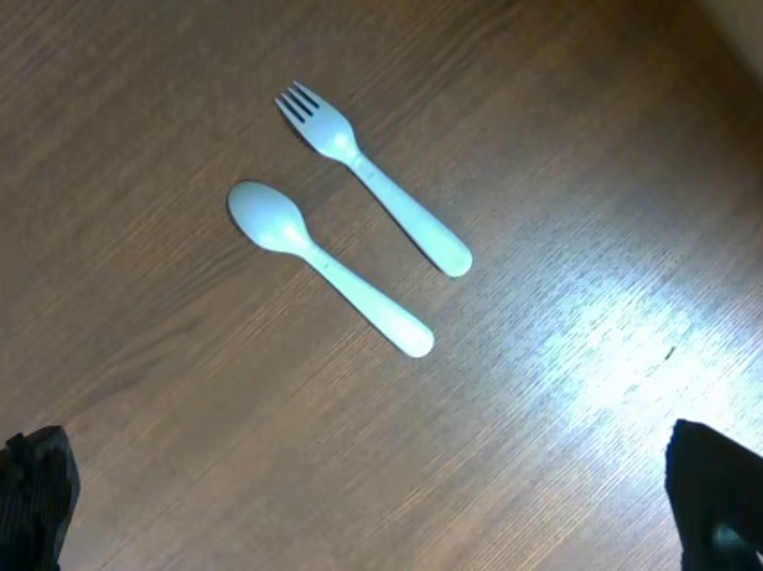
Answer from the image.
Relative to the end effector, the white spoon at (266,214) falls on the left.
Relative to the gripper, the fork at (315,119) is on the left.
The approach depth from the fingertips to the fork at (315,119) is about 0.279 metres.
Along where the gripper points, the separation between its tips and the white spoon at (266,214) is 0.257 metres.
